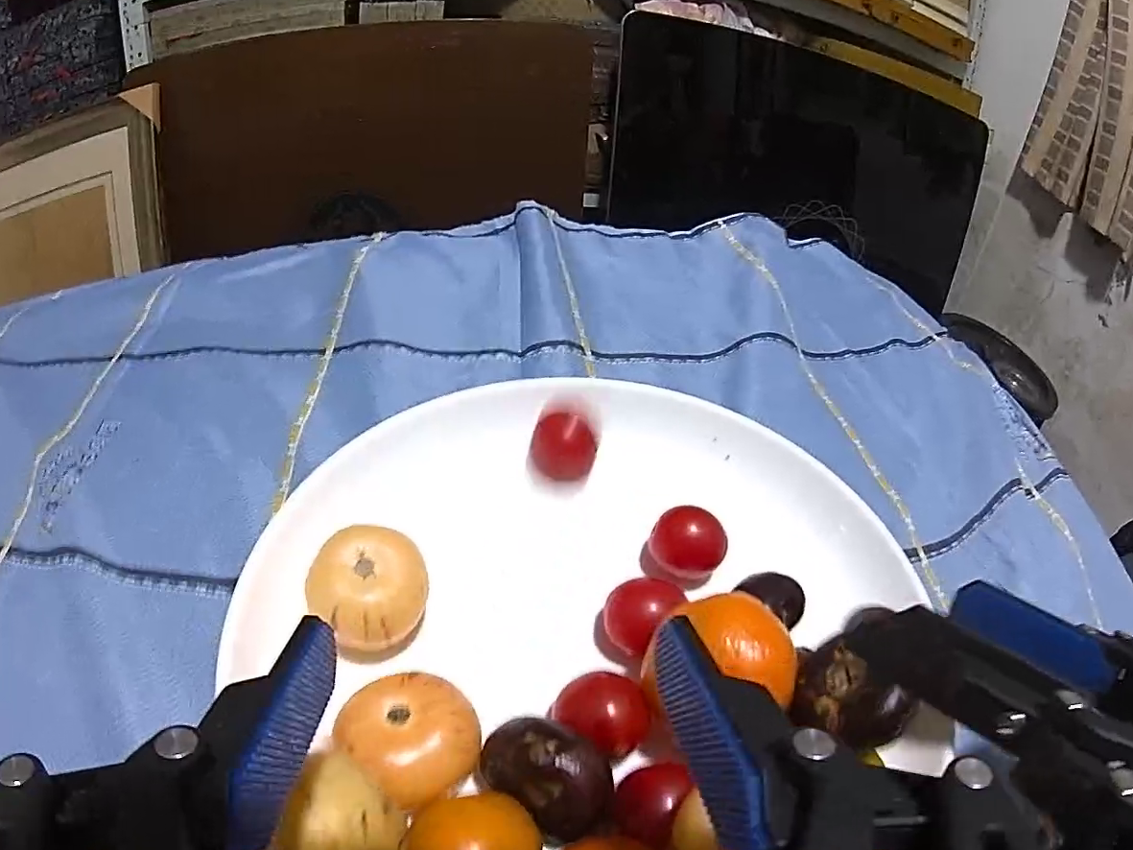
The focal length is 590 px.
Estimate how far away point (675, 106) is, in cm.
88.6
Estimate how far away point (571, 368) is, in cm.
32.3
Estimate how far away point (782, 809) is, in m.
0.06
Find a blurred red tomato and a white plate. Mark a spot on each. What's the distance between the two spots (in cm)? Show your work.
Blurred red tomato: pixel (562, 445), depth ≈ 24.3 cm
White plate: pixel (781, 443), depth ≈ 24.3 cm
Offset in the image plane ≈ 10.1 cm
Depth offset = 24.3 − 24.3 = 0.0 cm
Straight-line distance = √(offset in the image plane² + depth offset²) = √(10.1² + 0.0²) = 10.1 cm
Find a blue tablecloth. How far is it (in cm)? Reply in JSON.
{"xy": [138, 443], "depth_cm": 27.8}
